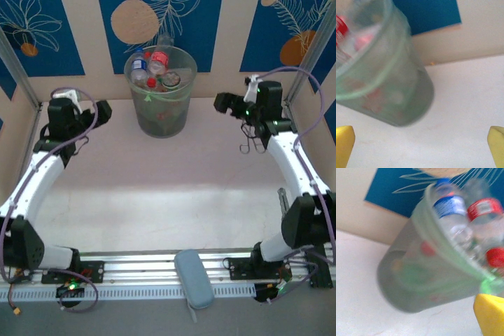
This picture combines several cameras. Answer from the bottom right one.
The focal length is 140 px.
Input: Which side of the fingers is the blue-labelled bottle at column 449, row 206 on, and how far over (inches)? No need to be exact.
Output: right: 3 in
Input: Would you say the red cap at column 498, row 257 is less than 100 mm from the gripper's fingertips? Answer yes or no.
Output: no
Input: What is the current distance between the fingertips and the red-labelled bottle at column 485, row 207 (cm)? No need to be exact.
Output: 24 cm
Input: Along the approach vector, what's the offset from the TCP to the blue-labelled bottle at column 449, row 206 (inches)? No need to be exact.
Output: 7 in
